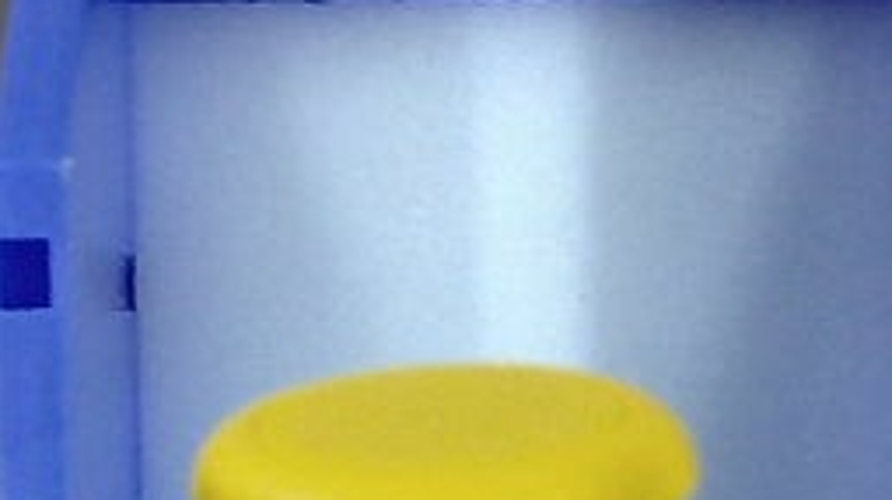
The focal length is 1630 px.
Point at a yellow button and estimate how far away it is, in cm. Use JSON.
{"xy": [414, 484], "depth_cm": 12.9}
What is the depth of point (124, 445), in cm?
31.3
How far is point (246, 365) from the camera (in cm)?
34.4
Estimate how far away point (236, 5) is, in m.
0.34
